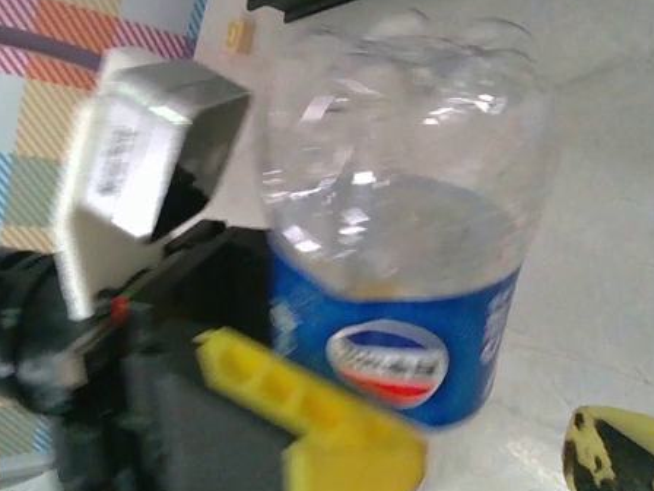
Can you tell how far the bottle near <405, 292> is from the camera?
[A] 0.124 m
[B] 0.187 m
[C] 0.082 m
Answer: A
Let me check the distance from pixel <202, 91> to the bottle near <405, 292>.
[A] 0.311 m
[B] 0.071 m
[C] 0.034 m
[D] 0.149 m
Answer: B
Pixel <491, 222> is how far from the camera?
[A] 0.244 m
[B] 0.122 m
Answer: B
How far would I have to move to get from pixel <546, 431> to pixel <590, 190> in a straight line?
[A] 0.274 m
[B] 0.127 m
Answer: B
